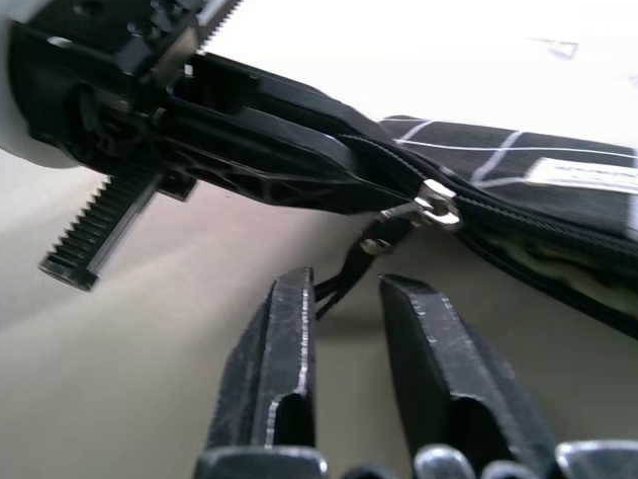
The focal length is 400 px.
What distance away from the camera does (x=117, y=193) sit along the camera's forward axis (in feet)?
0.371

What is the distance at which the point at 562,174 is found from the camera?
108mm

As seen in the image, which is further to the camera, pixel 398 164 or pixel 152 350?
pixel 152 350

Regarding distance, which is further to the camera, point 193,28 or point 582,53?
point 582,53

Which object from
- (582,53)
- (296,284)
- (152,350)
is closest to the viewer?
(296,284)

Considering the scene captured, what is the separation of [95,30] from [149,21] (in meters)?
0.012

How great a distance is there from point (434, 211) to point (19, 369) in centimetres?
15.6

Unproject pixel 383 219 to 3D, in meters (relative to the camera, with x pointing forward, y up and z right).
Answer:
(0.110, 0.006, 0.018)

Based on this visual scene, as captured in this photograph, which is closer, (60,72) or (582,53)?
(60,72)

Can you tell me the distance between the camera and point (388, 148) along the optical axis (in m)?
0.103

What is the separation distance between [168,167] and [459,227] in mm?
85

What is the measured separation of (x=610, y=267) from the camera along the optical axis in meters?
0.092

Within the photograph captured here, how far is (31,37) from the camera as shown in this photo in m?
0.087

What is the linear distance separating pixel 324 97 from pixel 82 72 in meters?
0.058

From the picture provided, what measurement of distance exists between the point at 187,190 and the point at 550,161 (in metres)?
0.111

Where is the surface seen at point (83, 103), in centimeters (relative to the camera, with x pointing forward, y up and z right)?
(10.0, 3.4, -6.0)

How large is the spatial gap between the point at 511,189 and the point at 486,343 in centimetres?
5.4

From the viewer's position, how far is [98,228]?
0.109m

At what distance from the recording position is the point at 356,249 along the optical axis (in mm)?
122

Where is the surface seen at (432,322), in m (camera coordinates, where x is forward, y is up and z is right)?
(0.071, -0.015, 0.020)

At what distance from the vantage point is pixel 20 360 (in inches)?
5.80

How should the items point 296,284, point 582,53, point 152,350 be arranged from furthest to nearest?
point 582,53
point 152,350
point 296,284

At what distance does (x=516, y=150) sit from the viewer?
0.122 metres
